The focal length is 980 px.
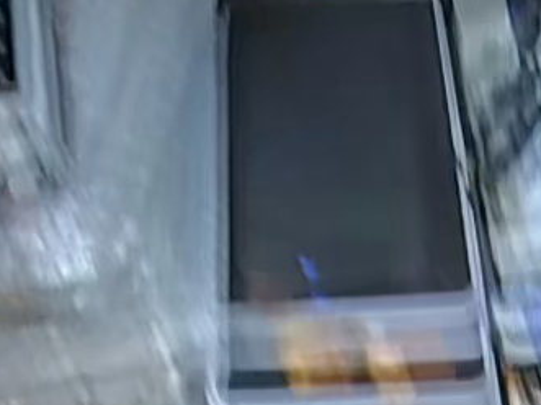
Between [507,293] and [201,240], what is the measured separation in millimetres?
115

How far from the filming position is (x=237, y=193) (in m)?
0.372

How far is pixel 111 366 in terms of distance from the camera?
33.3cm

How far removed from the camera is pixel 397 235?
0.362m

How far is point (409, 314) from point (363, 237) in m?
0.035

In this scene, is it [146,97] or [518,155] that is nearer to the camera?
[146,97]

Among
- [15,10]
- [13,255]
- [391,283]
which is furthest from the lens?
[391,283]

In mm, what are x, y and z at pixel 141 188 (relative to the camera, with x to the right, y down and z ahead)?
(-40, -4, 307)

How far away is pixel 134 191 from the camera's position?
0.303 m

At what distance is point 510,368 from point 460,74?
0.125 metres

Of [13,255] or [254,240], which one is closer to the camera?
[13,255]

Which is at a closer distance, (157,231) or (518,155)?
(157,231)

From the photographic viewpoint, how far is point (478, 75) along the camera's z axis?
1.326 ft

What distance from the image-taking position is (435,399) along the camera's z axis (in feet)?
1.124

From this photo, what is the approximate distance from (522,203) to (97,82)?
0.165m

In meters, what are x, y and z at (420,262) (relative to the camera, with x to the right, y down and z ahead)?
(0.055, 0.022, 0.356)

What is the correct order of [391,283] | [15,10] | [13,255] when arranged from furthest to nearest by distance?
[391,283] → [15,10] → [13,255]

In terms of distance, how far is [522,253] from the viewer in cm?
35.9

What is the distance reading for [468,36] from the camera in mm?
415

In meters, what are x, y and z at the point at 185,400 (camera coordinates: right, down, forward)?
(-0.029, 0.068, 0.340)

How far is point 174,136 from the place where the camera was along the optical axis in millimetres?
326

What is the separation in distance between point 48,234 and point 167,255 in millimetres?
54

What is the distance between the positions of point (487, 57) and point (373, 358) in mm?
143
